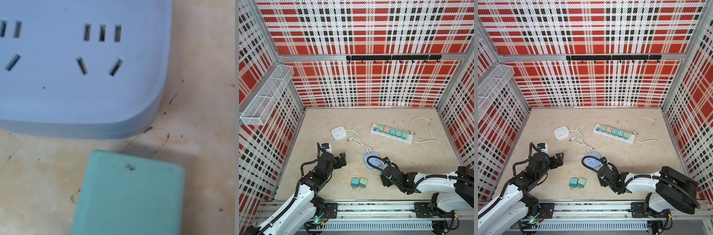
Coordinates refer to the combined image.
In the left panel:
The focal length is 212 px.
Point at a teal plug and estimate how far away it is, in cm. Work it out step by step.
Location: (128, 210)
Edge pixels: (74, 216), (179, 234)
Span in the image = √((179 - 74)² + (234 - 216)²) = 107 px
Actual span ≈ 4.0 cm
Distance from the camera = focal length × actual span / span in the image = 212 × 4.0 / 107 = 7.9 cm
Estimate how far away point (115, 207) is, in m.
0.081
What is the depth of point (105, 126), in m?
0.087
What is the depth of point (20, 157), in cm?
11.0
